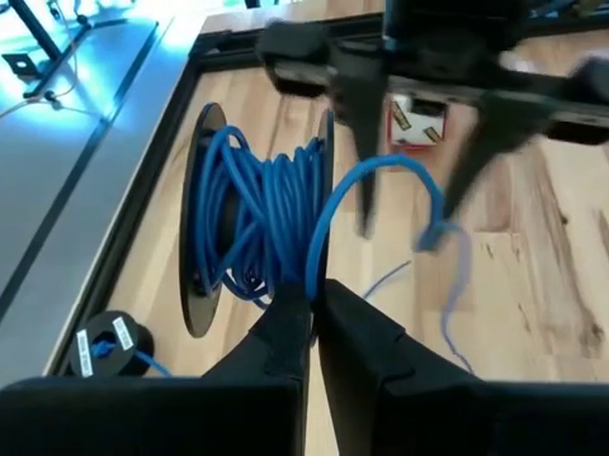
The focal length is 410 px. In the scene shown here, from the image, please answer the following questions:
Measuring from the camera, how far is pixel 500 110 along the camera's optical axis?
0.193m

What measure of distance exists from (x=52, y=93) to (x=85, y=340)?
2.600 metres

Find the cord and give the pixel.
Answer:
(395,160)

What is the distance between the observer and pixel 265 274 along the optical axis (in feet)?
0.410

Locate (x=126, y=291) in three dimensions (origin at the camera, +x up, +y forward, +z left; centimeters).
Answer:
(-7.0, 42.9, 19.4)

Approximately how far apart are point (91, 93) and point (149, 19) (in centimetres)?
77.7

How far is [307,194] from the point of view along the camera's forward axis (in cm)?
12.6

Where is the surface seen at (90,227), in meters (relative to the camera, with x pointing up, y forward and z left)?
(0.003, 1.664, 0.908)

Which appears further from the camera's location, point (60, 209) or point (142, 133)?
point (142, 133)

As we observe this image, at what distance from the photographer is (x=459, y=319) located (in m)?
0.357

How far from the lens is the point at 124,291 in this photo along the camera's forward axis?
42.9 cm

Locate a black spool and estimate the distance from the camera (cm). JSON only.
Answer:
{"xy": [229, 222], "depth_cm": 13.0}

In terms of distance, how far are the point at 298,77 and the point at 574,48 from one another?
0.462 m

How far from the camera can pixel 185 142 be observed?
0.556 meters

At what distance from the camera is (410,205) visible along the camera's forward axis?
432 millimetres

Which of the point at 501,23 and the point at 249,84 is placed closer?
the point at 501,23

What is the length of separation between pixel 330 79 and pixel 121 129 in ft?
6.935

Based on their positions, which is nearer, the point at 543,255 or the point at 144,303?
the point at 543,255

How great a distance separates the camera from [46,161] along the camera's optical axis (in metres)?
1.993
